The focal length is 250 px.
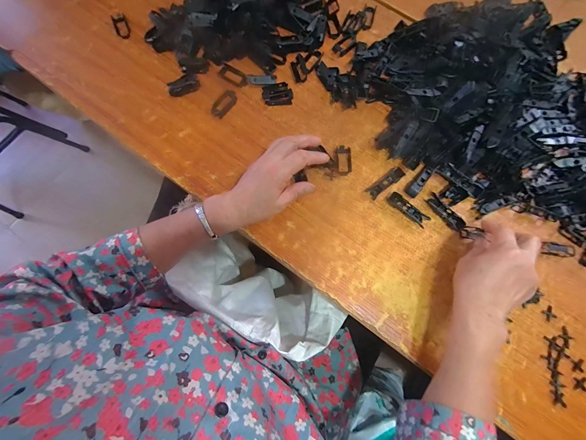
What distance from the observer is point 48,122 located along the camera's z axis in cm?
103.7

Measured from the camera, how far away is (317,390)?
0.397 metres

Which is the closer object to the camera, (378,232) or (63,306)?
(63,306)

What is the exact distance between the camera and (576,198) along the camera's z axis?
382 millimetres

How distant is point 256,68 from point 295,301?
0.434 meters

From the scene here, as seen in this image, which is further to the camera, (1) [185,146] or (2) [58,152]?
(2) [58,152]

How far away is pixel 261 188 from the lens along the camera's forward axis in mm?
319

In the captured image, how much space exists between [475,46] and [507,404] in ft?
1.734

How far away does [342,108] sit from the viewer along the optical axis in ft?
1.424

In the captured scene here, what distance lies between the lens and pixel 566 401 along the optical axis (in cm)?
33.6

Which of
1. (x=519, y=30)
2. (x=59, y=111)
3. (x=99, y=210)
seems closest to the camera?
(x=519, y=30)

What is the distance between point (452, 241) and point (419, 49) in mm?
323

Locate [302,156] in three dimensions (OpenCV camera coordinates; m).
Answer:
(0.012, -0.082, 0.328)

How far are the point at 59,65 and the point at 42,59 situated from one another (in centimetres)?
2.4

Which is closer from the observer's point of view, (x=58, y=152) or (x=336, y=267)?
(x=336, y=267)

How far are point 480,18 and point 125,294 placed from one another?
0.710m

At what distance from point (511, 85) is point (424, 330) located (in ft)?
1.325

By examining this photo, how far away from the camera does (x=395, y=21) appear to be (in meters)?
0.478

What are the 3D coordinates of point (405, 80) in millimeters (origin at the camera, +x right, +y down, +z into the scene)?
(190, -235, 428)

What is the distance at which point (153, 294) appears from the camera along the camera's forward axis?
0.412 meters

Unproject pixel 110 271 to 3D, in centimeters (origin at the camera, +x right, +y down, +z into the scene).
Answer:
(-21.2, 6.0, 29.5)

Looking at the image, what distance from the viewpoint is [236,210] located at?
12.73 inches

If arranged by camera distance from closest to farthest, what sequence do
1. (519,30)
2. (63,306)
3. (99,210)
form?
(63,306)
(519,30)
(99,210)
